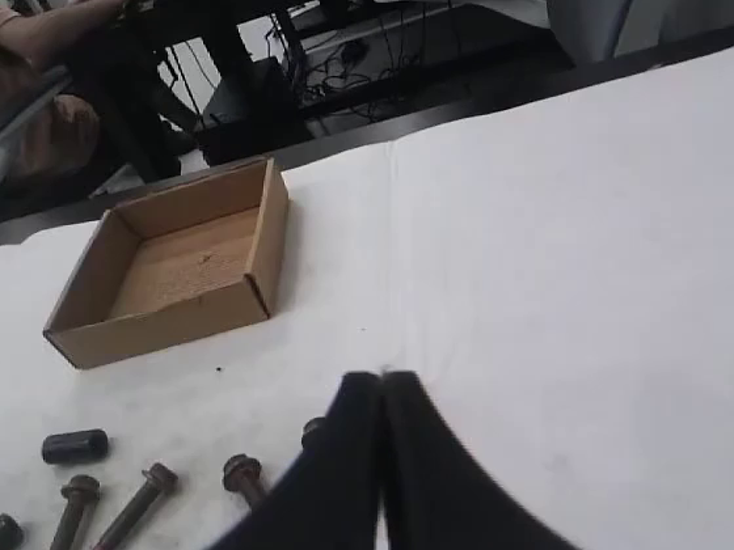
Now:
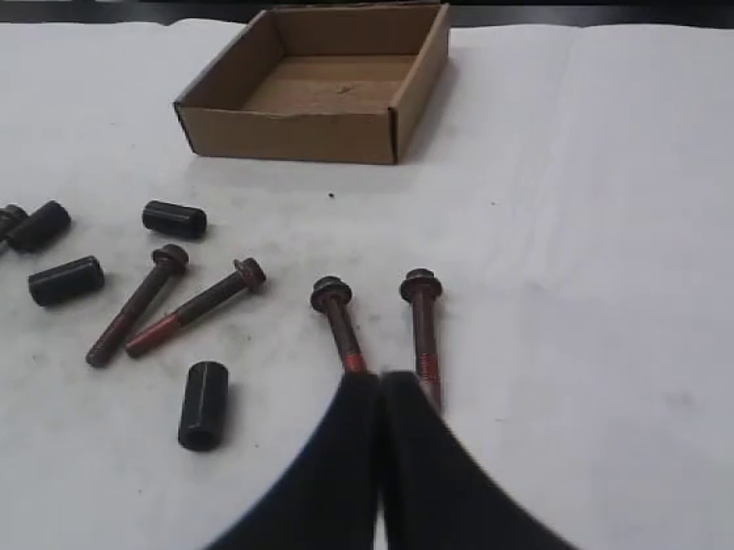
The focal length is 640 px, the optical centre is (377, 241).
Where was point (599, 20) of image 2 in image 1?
[409, 129]
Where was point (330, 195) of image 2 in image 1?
[218, 369]
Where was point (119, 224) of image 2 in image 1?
[22, 468]
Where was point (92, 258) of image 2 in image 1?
[3, 516]
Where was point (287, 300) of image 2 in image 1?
[203, 490]
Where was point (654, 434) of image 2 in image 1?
[543, 499]
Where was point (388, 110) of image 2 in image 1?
[245, 277]
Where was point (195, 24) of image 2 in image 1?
[48, 234]
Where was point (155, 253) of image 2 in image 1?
[64, 490]
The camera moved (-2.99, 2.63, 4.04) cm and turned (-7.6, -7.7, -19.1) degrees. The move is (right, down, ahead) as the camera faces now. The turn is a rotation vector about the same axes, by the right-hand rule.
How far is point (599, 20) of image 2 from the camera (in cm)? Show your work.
Same point in image 1: (409, 129)
Lens distortion: small
Corrected for the turn = (409, 129) rotated by (7.6, 7.7, 19.1) degrees = (549, 70)
Parallax in x = 549 - 599 = -50 px
Pixels from centre = 549 - 377 = 172 px
Depth = (focal length · move right - pixels from centre · move ahead) / parallax = (640 · (-2.99) - 172 · 4.04) / (-50) = (-1913.6 - 694.88) / (-50) = -2608.48 / (-50) = 52.2 cm
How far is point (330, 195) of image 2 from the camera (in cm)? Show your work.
Same point in image 1: (218, 369)
Lens distortion: small
Corrected for the turn = (218, 369) rotated by (7.6, 7.7, 19.1) degrees = (289, 239)
Parallax in y = 239 - 195 = 44 px
Pixels from centre = 239 - 241 = -2 px
Depth = (focal length · move down - pixels from centre · move ahead) / parallax = (640 · 2.63 - (-2) · 4.04) / 44 = (1683.2 - (-8.08)) / 44 = 1691.28 / 44 = 38.4 cm
